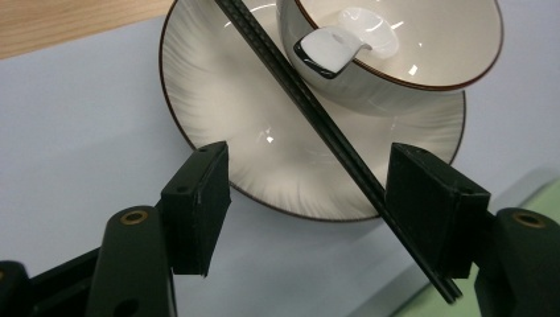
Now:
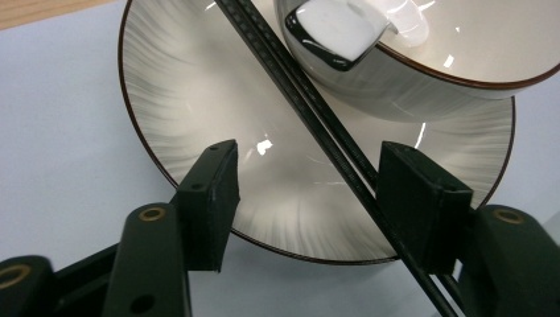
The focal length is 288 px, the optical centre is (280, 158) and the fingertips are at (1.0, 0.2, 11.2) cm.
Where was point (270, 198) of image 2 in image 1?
[275, 176]
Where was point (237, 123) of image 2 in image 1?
[247, 118]
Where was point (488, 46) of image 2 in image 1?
[443, 57]
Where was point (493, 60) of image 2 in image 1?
[447, 66]
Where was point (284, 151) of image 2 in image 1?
[286, 140]
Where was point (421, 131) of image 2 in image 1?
[393, 124]
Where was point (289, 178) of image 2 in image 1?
[291, 161]
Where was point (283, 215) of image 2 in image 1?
[286, 189]
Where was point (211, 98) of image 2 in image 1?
[226, 98]
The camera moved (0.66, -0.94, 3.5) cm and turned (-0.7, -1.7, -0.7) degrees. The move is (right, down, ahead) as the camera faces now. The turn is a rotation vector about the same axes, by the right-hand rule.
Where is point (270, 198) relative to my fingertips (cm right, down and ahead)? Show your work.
Match in image 1: (275, 176)
Lens distortion: small
With the camera's turn undone = (275, 176) rotated by (0.7, 1.7, 0.7) degrees = (283, 172)
Parallax in y = 172 - 198 = -26 px
Pixels from centre = 172 - 158 = 14 px
Depth = (focal length * move down - pixels from centre * move ahead) / parallax = (288 * (-0.94) - 14 * 3.5) / (-26) = (-270.72 - 49) / (-26) = -319.72 / (-26) = 12.3 cm
Right of the camera = (x - centre x) * depth / focal length = (270 - 280) * 12.3 / 288 = -0.4 cm
Down from the camera = (y - centre y) * depth / focal length = (198 - 158) * 12.3 / 288 = 1.7 cm
Offset = (right, down, depth) - fingertips = (-0.4, 1.7, 12.3) - (1.0, 0.2, 11.2) = (-1.4, 1.5, 1.1) cm
If I closed now, would that point be between the fingertips? maybe
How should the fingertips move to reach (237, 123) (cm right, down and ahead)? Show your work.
Match in image 1: (247, 118)
Lens distortion: small
With the camera's turn undone = (247, 118) rotated by (0.7, 1.7, 0.7) degrees = (256, 114)
Parallax in x = 256 - 237 = 19 px
Pixels from centre = 256 - 280 = -24 px
Depth = (focal length * move right - pixels from centre * move ahead) / parallax = (288 * 0.66 - (-24) * 3.5) / 19 = (190.08 - (-84)) / 19 = 274.08 / 19 = 14.4 cm
Right of the camera = (x - centre x) * depth / focal length = (237 - 280) * 14.4 / 288 = -2.2 cm
Down from the camera = (y - centre y) * depth / focal length = (123 - 158) * 14.4 / 288 = -1.8 cm
Offset = (right, down, depth) - fingertips = (-2.2, -1.8, 14.4) - (1.0, 0.2, 11.2) = (-3.2, -2.0, 3.2) cm
If I closed now, would that point be between the fingertips? no
